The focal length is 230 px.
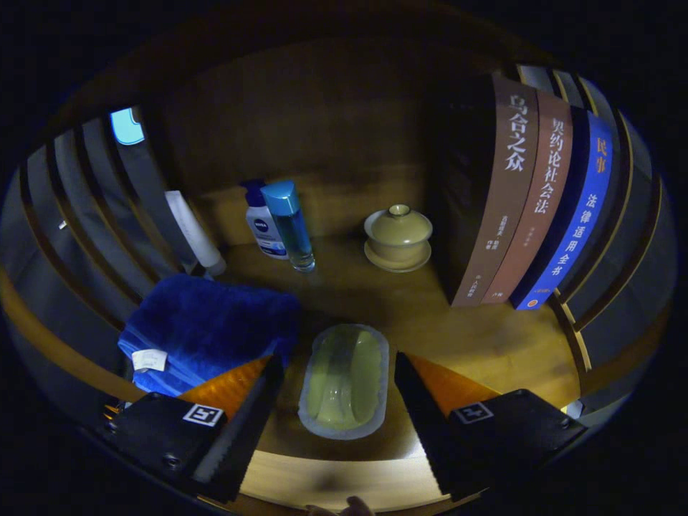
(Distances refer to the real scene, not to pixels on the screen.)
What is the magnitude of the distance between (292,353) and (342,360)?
2.26 inches

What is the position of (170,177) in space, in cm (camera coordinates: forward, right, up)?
(27.3, -27.0, 15.0)

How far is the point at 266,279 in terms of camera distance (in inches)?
12.27

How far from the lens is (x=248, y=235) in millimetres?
377

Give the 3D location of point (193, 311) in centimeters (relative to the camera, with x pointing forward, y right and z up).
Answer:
(19.6, -15.3, -6.0)

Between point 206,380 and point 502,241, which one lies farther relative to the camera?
point 502,241

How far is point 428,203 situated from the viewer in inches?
12.41

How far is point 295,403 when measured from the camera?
176 millimetres

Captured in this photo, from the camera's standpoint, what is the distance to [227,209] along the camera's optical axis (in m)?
0.34

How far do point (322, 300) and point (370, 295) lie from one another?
0.06 metres

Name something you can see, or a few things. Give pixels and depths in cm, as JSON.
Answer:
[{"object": "blue cap", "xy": [282, 198], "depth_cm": 22.8}, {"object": "wooden back panel", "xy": [320, 129], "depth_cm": 25.1}, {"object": "white lotion bottle", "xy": [262, 226], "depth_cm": 29.9}, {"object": "saucer", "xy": [398, 265], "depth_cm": 28.5}, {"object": "wooden countertop", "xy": [485, 337], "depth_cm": 20.2}, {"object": "folded blue towel", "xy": [206, 330], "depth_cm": 18.0}]

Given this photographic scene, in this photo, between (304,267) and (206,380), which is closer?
(206,380)

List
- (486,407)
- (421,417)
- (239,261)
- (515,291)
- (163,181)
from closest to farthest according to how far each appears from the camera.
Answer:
(486,407) < (421,417) < (515,291) < (163,181) < (239,261)

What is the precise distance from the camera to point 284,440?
14.3 centimetres

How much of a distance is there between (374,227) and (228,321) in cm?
20.2

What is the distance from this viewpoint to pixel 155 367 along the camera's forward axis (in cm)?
14.6

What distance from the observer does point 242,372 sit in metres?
0.11

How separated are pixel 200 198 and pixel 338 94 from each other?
278 mm
